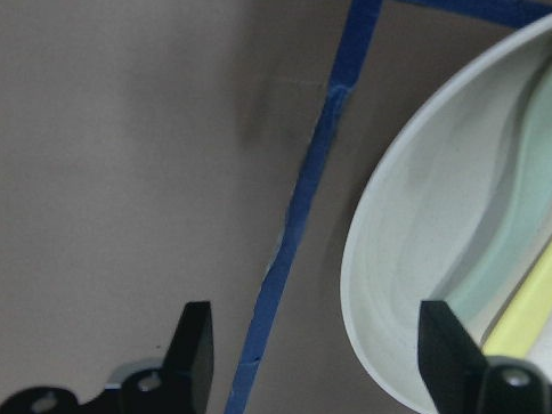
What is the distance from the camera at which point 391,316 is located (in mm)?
238

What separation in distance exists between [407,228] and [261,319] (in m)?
0.07

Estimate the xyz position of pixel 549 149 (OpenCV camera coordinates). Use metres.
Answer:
(0.105, -0.022, 0.203)

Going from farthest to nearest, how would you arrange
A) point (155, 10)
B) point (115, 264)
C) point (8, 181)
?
point (115, 264), point (8, 181), point (155, 10)

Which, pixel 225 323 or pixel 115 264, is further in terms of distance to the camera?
pixel 225 323

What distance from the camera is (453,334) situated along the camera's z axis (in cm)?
12.9

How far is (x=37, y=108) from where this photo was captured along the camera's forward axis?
179mm

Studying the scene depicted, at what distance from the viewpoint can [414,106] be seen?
0.624 feet

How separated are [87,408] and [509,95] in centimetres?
16.9

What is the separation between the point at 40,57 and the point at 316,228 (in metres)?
0.12

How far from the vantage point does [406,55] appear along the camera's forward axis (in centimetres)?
18.0

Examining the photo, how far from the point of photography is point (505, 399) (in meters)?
0.10

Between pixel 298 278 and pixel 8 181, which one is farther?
pixel 298 278

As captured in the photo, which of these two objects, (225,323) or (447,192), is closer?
(447,192)

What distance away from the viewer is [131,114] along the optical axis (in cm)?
18.3

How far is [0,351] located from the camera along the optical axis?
0.23m

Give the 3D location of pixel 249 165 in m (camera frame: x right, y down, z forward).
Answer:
(-0.010, -0.015, 0.197)

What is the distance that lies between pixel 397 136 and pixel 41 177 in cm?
12.9

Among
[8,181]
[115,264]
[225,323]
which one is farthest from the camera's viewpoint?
[225,323]

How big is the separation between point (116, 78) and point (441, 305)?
12.4 centimetres

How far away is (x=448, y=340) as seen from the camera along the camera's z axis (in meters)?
0.13

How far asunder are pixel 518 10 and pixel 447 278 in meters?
0.11

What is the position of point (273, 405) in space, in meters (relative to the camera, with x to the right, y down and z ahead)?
(-0.001, 0.098, 0.266)
